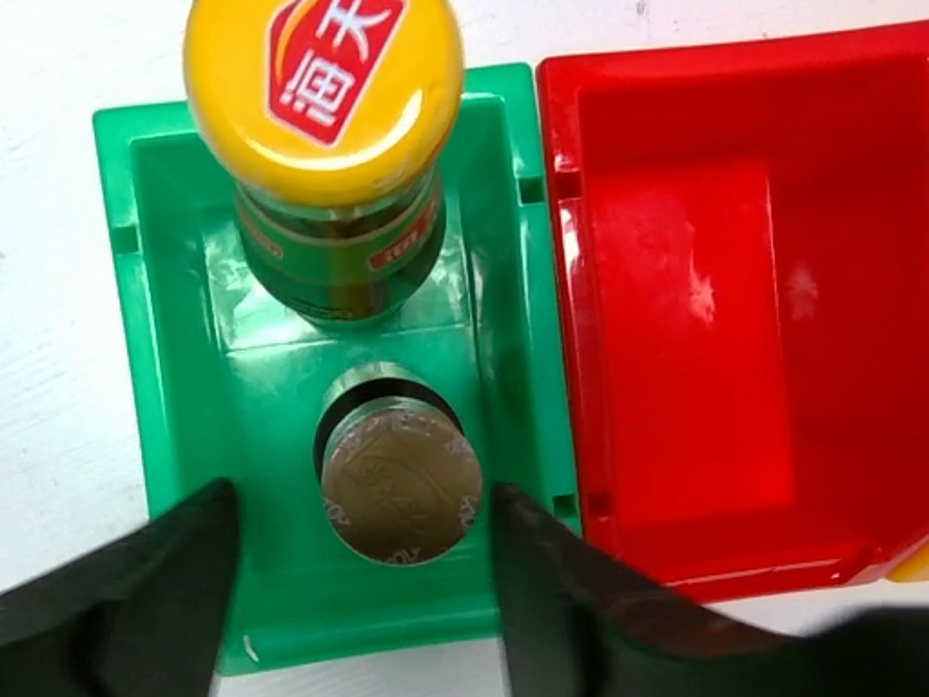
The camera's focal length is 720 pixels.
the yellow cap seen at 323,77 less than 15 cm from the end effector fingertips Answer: yes
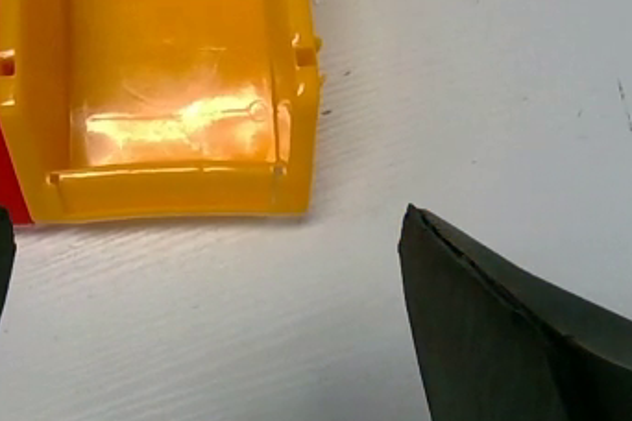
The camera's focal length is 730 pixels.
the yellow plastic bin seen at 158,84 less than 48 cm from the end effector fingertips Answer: yes
